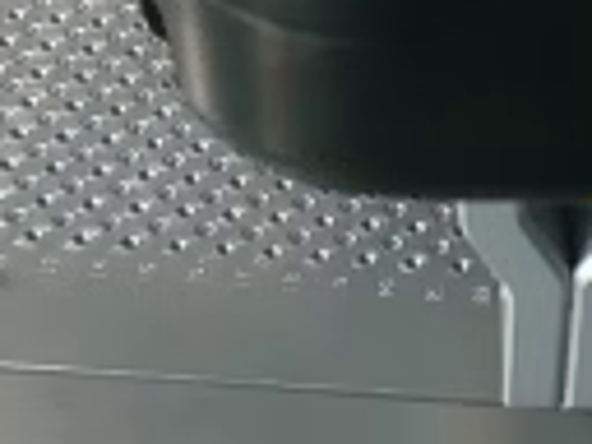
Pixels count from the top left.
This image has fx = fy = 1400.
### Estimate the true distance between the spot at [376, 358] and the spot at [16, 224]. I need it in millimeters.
167

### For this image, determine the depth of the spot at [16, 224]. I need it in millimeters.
613

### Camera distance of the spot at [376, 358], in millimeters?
559

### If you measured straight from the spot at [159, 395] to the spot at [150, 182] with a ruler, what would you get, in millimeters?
116

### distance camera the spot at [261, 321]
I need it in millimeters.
572

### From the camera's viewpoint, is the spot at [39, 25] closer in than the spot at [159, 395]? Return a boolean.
False

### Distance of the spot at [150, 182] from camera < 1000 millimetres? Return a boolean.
True

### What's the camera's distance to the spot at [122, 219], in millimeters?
613

